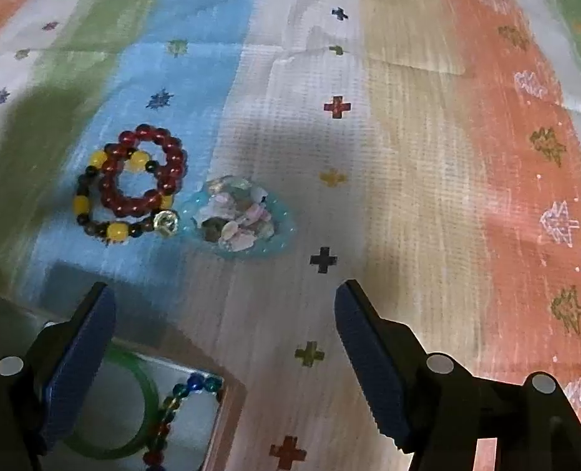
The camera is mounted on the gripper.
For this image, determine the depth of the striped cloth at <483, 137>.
Roughly 266 millimeters.
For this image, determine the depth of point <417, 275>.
Roughly 230 millimeters.
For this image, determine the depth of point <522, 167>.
Roughly 259 millimeters.
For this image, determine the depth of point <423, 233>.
Roughly 240 millimeters.
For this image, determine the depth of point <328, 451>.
Roughly 187 millimeters.
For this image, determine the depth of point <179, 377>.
Roughly 202 millimeters.
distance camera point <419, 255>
The camera is 234 millimeters from point <419, 255>.
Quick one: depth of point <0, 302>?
I'd estimate 160 millimeters.
